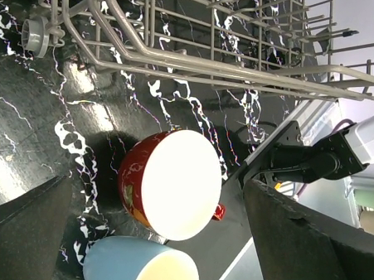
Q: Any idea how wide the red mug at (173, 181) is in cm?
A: 11
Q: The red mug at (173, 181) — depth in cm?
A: 32
